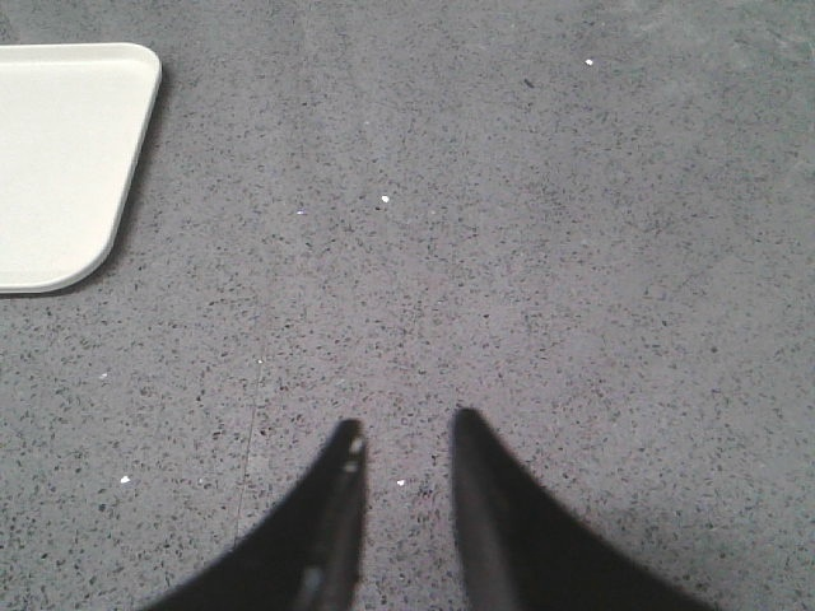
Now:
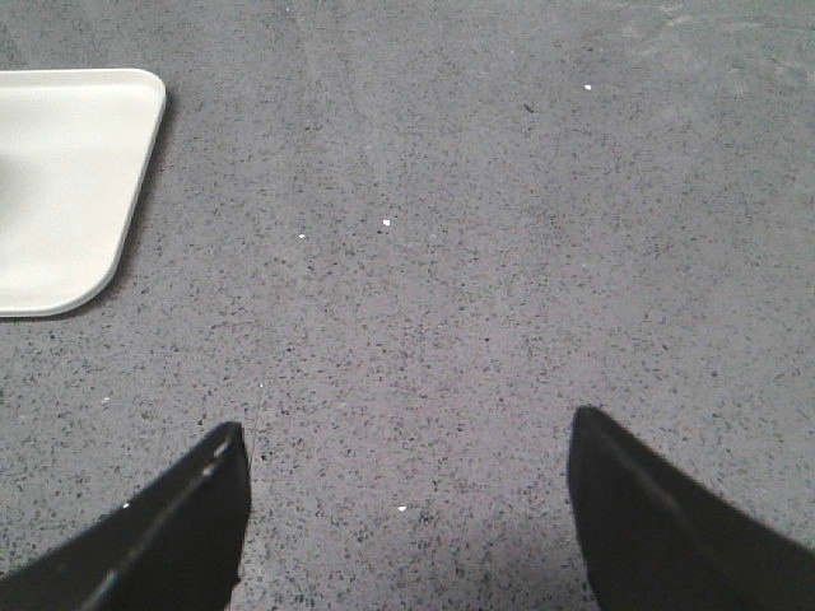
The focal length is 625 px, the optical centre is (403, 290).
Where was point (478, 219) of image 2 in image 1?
[477, 195]
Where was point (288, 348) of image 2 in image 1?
[286, 324]
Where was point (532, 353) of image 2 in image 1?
[532, 329]
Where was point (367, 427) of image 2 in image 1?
[366, 402]
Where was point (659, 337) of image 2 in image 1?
[658, 314]
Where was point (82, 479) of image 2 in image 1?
[81, 454]
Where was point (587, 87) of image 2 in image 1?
[588, 62]
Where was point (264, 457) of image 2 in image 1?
[263, 433]
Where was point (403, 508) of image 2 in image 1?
[402, 482]
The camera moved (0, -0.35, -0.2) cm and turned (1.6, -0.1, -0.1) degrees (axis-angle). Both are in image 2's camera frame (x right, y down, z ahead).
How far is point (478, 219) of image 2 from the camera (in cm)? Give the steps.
Same point in image 1: (477, 195)
Lens distortion: small
With the camera's turn undone = (477, 195) rotated by (-1.6, 0.1, 0.1) degrees = (478, 213)
Shift in y = 213 - 219 = -6 px, too small to triangulate
Depth ≈ 39.7 cm
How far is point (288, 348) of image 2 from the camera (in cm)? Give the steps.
Same point in image 1: (286, 324)
Lens distortion: small
With the camera's turn undone = (286, 324) rotated by (-1.6, 0.1, 0.1) degrees = (287, 341)
Shift in y = 341 - 348 = -7 px, too small to triangulate
Depth ≈ 33.9 cm
